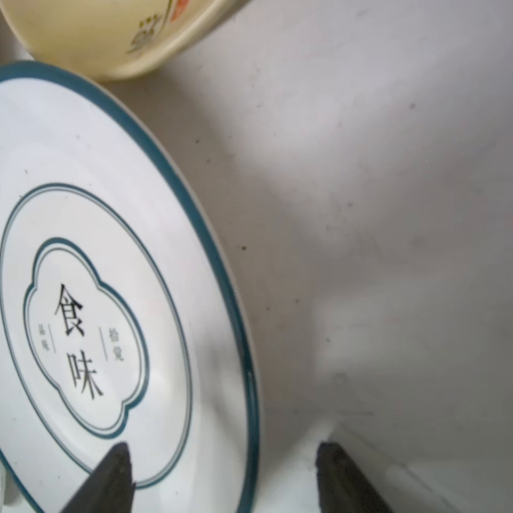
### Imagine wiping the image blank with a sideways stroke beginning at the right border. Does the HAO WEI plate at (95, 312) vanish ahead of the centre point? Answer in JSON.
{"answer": "no"}

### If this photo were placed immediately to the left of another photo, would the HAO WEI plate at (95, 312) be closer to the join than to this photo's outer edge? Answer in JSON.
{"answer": "no"}

